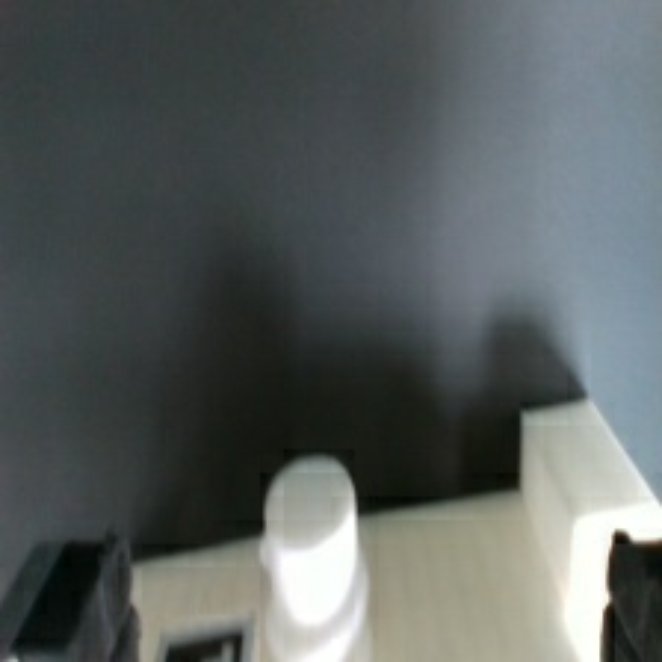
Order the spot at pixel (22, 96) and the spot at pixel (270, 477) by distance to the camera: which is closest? The spot at pixel (22, 96).
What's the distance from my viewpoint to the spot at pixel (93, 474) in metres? Approx. 0.130 m.
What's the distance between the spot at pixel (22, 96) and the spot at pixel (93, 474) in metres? Approx. 0.058 m.
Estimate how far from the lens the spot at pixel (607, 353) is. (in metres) Approx. 0.132 m.
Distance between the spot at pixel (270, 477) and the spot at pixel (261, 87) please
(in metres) Approx. 0.061 m.
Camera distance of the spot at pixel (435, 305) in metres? Approx. 0.126 m.
